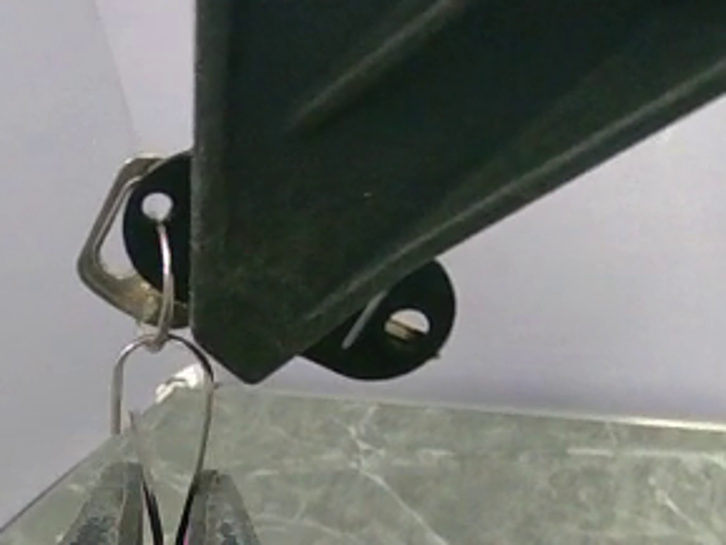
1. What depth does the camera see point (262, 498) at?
around 73.1 centimetres
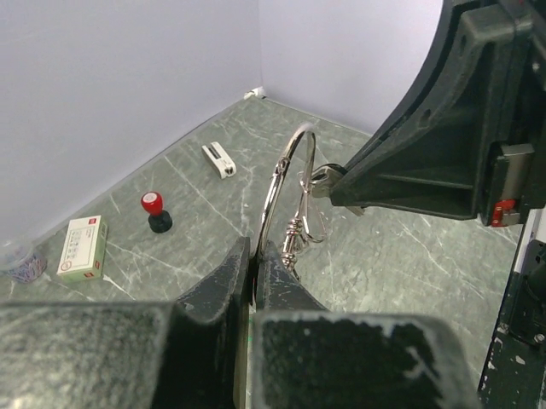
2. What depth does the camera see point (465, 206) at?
around 17.6 centimetres
